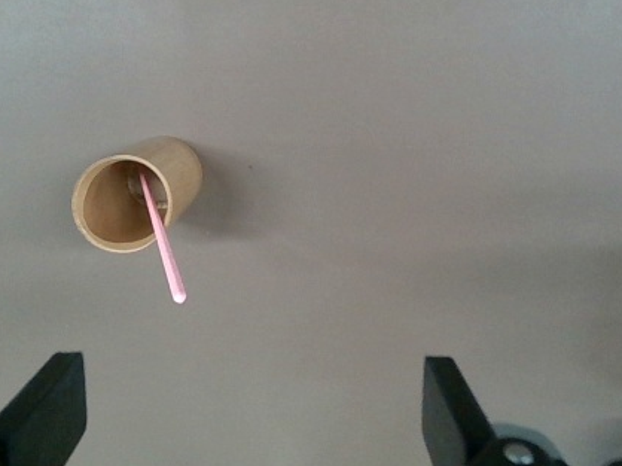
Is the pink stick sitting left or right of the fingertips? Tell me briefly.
Left, judging by the image.
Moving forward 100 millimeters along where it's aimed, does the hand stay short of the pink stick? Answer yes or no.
Yes.
